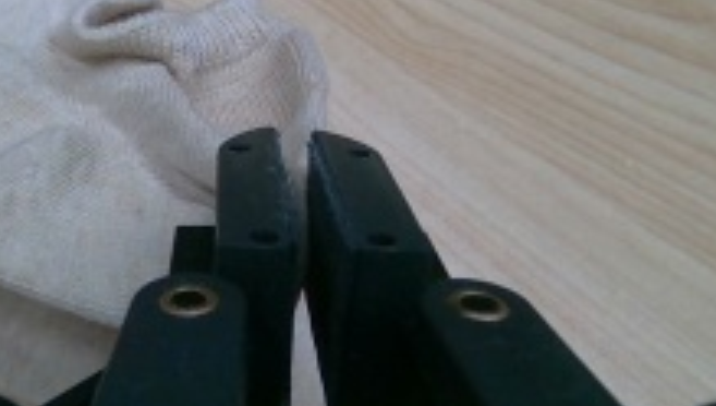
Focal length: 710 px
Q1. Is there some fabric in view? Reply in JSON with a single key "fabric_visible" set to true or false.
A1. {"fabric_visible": true}

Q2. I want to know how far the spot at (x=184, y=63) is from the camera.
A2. 11.3 cm

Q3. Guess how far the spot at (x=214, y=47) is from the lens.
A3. 11.5 cm

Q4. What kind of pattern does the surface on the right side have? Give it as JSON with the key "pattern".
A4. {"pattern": "wood grain"}

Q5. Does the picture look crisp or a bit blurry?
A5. A bit blurry

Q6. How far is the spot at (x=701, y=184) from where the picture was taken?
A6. 18.4 cm

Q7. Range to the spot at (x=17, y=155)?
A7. 10.4 cm

